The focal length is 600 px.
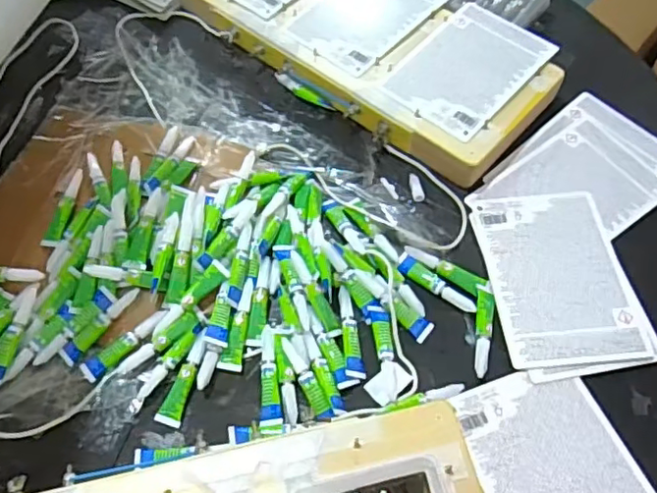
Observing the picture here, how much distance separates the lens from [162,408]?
48.2cm

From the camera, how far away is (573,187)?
1.939 feet

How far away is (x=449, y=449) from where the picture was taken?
43.8 centimetres

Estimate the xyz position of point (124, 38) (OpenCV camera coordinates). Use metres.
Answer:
(-0.240, -0.244, 0.702)

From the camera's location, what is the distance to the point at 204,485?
1.382 ft

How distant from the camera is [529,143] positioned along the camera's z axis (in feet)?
2.034

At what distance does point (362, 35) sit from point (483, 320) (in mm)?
334

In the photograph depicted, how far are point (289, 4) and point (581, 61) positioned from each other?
1.112 ft

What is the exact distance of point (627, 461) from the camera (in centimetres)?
45.6

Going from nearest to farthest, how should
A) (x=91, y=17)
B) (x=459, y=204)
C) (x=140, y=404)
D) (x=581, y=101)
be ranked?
(x=140, y=404), (x=459, y=204), (x=581, y=101), (x=91, y=17)

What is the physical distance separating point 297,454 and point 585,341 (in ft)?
0.837

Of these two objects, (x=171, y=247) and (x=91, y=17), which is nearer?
(x=171, y=247)

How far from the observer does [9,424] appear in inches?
19.32

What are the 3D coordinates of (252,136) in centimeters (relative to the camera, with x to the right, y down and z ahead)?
(-8.0, -11.5, 63.3)

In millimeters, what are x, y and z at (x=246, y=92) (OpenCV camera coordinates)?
(-91, -171, 667)

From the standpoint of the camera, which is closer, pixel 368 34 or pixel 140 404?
pixel 140 404

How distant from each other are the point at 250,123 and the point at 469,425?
37.4 cm

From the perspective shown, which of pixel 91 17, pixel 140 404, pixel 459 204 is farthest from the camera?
pixel 91 17

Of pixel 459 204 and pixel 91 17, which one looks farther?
pixel 91 17

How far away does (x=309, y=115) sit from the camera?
2.143 ft

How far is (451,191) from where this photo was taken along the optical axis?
0.593 m

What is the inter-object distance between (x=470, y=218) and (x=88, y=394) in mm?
371

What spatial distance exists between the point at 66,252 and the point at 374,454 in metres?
0.324
